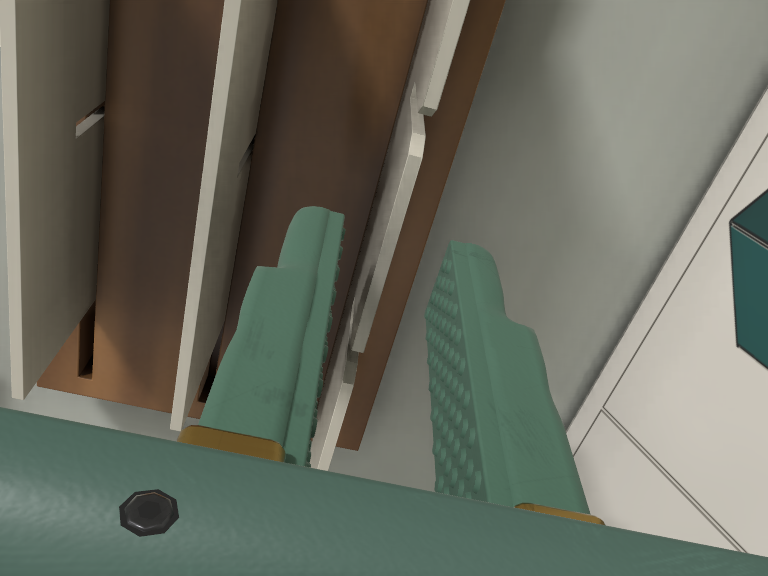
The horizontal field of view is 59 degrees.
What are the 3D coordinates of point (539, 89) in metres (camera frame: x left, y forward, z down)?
(-0.045, 0.196, -0.057)

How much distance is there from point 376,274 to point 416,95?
0.132 feet

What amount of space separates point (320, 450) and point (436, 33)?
0.111 meters

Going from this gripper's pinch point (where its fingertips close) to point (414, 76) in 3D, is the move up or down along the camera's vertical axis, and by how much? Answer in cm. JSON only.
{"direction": "up", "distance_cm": 4.6}

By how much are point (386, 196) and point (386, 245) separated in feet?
0.067

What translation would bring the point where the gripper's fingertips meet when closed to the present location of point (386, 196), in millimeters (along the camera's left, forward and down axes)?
(0, 12, -17)

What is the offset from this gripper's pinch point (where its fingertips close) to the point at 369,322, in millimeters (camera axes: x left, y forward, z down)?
(4, 7, 13)

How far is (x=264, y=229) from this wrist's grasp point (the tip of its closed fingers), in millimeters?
59

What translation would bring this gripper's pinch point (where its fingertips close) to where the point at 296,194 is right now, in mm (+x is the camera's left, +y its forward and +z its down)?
(25, 40, -21)

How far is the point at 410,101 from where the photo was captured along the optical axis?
0.161 m

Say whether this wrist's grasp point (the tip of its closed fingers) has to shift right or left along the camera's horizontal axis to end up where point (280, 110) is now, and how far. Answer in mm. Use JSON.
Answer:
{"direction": "left", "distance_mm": 28}

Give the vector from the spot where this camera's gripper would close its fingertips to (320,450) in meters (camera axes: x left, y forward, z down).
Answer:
(0.018, 0.035, 0.050)

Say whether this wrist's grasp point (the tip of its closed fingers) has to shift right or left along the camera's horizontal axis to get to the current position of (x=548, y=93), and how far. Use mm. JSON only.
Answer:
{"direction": "right", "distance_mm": 47}

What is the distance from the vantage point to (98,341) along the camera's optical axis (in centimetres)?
22.1

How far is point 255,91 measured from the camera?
6.70 inches

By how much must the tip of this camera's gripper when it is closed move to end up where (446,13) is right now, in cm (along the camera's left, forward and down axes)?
(-1.1, -2.4, -4.6)

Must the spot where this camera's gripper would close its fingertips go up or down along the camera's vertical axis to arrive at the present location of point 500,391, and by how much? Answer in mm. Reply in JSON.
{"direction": "down", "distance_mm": 21}

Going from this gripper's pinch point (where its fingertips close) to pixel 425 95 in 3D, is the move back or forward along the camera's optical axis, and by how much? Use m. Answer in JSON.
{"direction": "back", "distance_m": 0.020}

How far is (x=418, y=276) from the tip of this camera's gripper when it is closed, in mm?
77

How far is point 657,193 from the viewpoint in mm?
212
